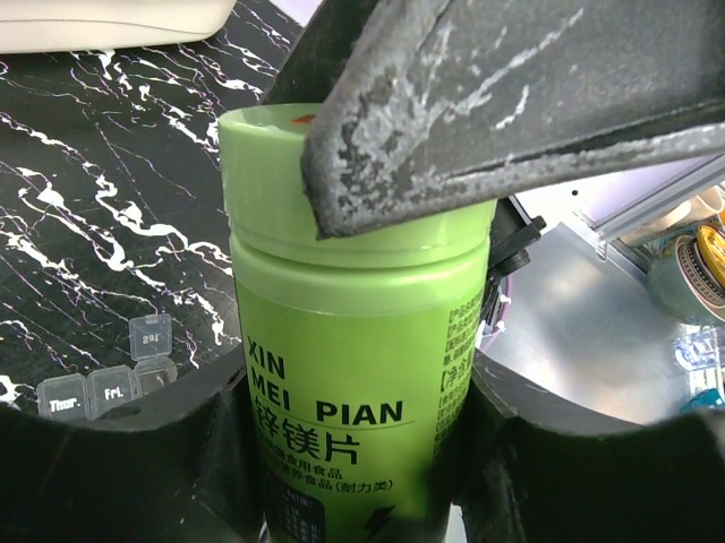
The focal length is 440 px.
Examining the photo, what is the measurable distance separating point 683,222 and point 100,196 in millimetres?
789

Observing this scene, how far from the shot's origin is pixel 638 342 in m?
0.664

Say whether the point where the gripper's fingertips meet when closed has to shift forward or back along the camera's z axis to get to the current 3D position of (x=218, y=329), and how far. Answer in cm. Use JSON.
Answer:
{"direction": "forward", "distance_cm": 23.3}

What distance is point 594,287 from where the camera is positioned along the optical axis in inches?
26.44

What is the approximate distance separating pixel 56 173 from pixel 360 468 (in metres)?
0.412

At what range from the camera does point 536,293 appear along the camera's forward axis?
0.602 metres

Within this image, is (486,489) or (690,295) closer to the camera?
(486,489)

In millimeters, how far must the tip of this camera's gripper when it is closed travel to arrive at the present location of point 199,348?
261

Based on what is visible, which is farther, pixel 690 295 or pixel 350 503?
pixel 690 295

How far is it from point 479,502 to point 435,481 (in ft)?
0.033

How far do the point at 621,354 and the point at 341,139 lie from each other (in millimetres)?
706

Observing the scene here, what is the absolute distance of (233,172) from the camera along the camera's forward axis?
6.9cm

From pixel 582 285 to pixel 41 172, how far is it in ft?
2.220

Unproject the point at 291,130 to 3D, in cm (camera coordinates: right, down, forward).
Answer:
(-1.0, -2.1, 6.3)

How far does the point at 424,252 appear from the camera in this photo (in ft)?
0.224

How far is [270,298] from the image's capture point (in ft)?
0.244

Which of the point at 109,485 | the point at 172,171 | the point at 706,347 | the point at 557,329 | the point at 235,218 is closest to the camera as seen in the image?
the point at 109,485

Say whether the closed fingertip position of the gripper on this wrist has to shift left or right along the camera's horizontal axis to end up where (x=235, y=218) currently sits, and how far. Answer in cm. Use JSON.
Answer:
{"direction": "left", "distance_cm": 2.0}

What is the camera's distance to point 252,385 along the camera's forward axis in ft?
0.301

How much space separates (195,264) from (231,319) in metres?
0.061

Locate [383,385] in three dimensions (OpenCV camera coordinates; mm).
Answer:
(3, 19, 77)

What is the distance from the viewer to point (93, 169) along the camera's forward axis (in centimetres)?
39.2

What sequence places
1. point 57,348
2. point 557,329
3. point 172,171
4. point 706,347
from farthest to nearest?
point 706,347 → point 557,329 → point 172,171 → point 57,348

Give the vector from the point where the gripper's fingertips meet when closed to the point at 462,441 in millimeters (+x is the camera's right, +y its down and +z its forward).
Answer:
(25, 19, -47)

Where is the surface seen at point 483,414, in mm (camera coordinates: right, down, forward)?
(24, 28, 87)

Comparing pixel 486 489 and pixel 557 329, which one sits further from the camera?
pixel 557 329

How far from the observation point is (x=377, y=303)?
0.228 feet
